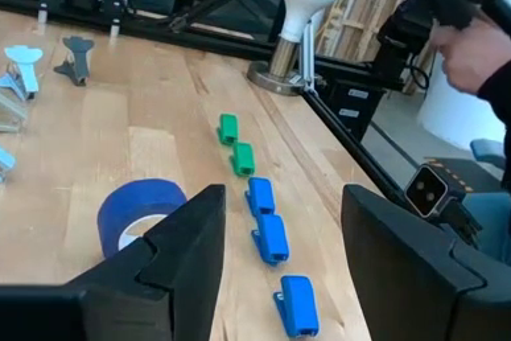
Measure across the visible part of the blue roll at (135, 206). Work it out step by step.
Real span ≈ 5.1 cm
Endpoints: (99, 233), (171, 181)
Span in pixels = √((171 - 99)² + (233 - 181)²) = 89 px
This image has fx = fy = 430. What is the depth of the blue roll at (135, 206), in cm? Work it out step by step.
Depth = focal length × real span / span in pixels = 430 × 5.1 / 89 = 24.6 cm
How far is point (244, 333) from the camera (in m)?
0.28
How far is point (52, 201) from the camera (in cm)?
33.3
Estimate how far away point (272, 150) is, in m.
0.52
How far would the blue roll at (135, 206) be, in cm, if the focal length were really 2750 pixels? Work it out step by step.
Depth = focal length × real span / span in pixels = 2750 × 5.1 / 89 = 157.6 cm
